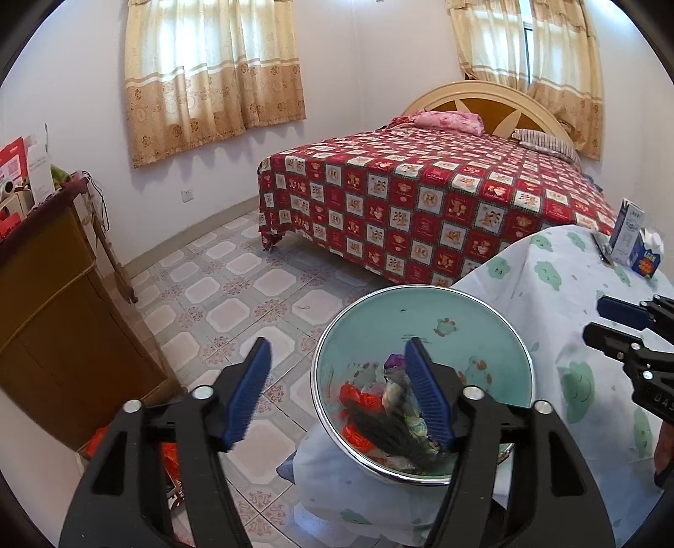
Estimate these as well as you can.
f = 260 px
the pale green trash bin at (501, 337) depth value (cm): 24.5
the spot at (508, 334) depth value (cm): 23.4
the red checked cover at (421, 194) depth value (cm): 75.0
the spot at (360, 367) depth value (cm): 34.4
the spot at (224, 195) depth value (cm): 186.3
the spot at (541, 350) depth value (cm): 19.7
